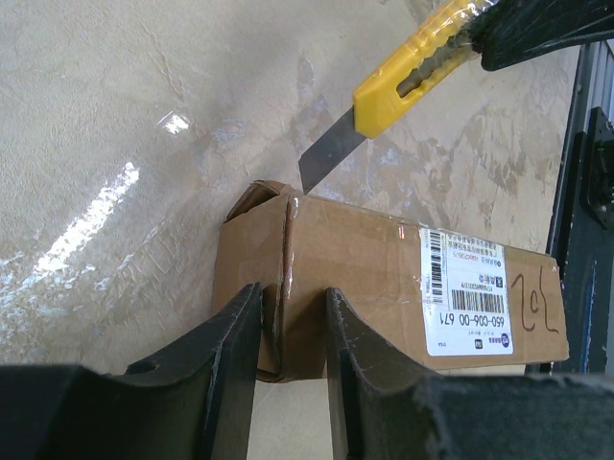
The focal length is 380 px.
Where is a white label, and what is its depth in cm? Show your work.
Pixel: (465, 307)
Endpoints: (461, 235), (470, 354)
Apparent size = √((470 - 461)² + (354 - 235)²) = 119 px
Actual size ≈ 6.3 cm
Depth = focal length × actual size / apparent size = 380 × 6.3 / 119 = 20.1 cm
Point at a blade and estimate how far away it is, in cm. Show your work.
Pixel: (338, 143)
Endpoints: (318, 139), (340, 161)
Apparent size = √((340 - 318)² + (161 - 139)²) = 31 px
Actual size ≈ 1.1 cm
Depth = focal length × actual size / apparent size = 380 × 1.1 / 31 = 13.5 cm
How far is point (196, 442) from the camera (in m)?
0.061
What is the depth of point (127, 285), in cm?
17.1
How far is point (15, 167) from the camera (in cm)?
15.4
